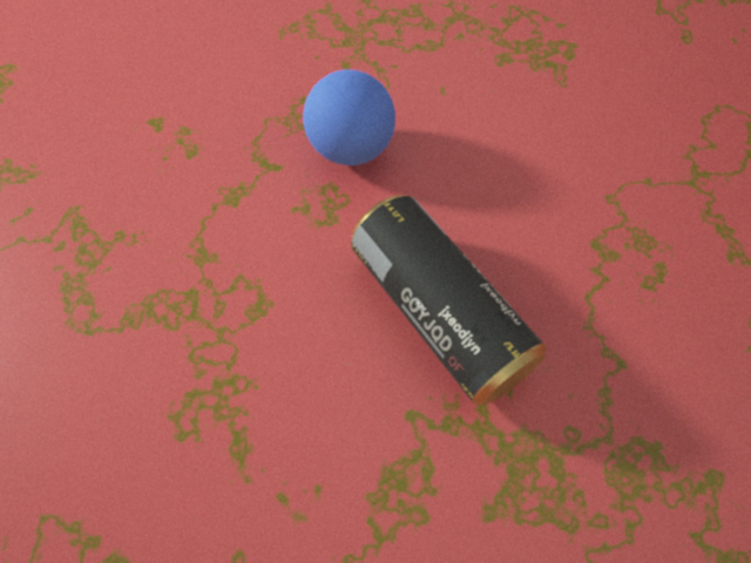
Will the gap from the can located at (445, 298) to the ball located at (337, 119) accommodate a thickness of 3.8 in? No
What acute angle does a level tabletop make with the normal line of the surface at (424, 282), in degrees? 61°
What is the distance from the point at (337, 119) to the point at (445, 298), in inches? 5.8 in
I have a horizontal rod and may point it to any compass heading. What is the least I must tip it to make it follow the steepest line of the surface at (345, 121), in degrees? 48°
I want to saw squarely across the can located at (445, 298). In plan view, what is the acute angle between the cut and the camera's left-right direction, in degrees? 34°
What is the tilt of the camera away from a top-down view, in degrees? 29°
